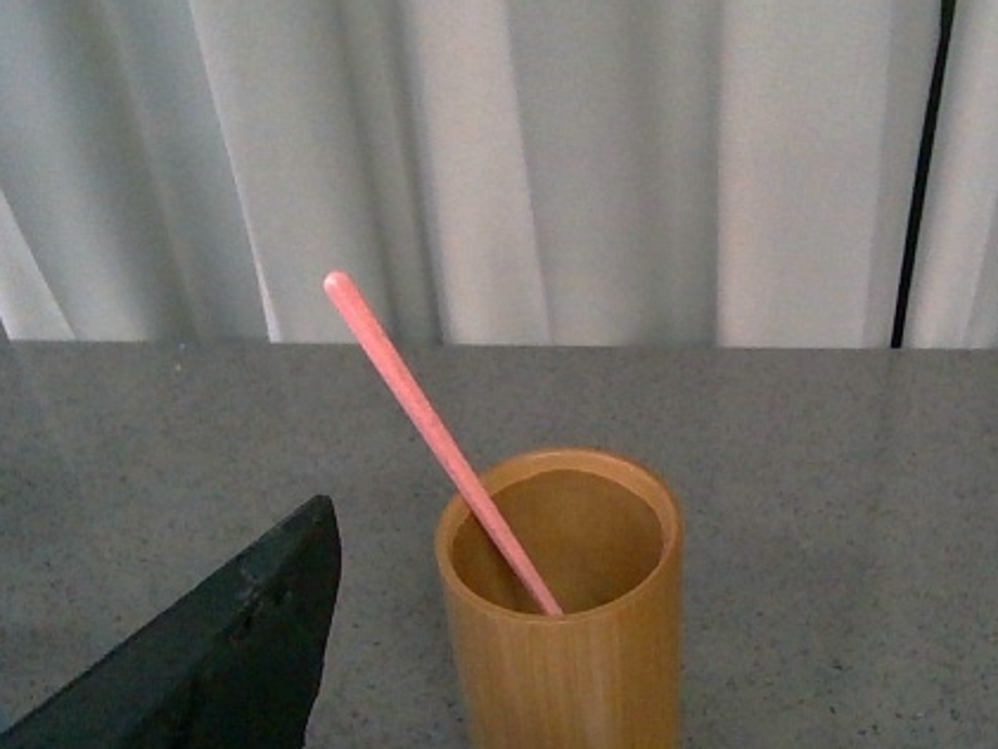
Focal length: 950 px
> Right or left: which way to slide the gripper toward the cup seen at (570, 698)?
left
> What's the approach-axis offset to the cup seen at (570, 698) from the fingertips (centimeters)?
11.7
